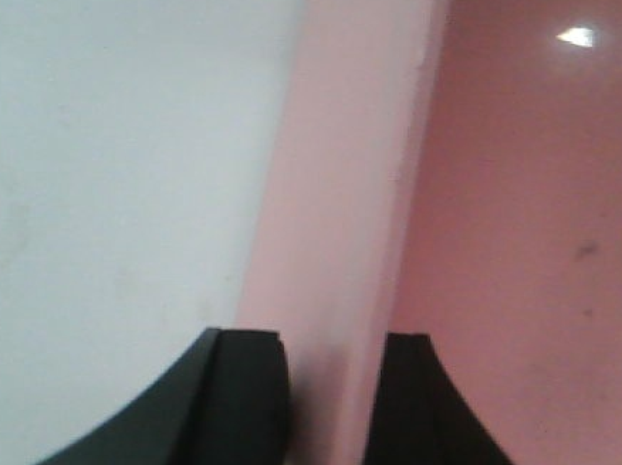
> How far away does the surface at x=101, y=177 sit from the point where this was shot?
0.198 m.
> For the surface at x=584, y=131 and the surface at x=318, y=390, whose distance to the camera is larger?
The surface at x=584, y=131.
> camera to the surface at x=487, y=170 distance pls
0.218 m.
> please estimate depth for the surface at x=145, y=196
0.205 m.
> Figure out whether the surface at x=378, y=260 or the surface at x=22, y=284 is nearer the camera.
The surface at x=378, y=260.
